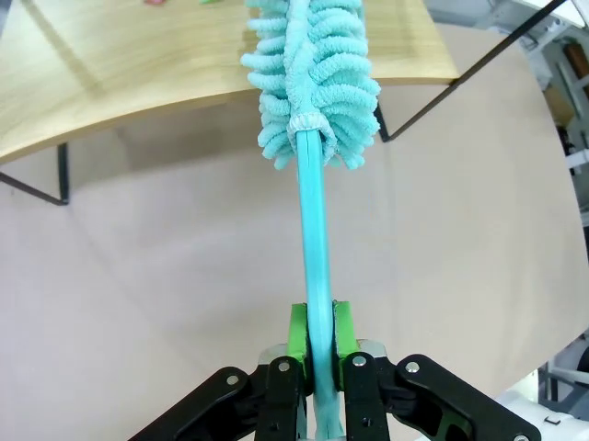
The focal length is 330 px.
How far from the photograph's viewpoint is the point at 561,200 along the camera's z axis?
47.0cm

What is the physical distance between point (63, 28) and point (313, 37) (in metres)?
0.225

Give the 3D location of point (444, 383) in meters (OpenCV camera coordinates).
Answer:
(0.044, 0.048, 0.087)

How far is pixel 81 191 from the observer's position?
32.6cm

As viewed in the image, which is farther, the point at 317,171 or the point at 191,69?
the point at 191,69

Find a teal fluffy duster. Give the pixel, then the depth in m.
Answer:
(314, 74), 0.121 m

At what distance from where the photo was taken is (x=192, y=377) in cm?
32.7

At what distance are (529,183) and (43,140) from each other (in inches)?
24.42

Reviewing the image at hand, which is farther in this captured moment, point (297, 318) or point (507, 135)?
point (507, 135)

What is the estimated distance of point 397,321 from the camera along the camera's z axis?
0.379 metres

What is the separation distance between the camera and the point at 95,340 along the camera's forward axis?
1.016 ft

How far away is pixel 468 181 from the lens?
425 millimetres

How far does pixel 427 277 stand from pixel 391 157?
158mm

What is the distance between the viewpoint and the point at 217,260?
349mm

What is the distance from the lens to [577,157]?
123.1cm

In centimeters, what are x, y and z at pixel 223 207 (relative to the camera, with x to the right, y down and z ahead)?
(-8.2, -2.1, 35.7)

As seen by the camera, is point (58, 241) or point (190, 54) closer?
point (190, 54)

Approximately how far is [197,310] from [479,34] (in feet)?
2.107
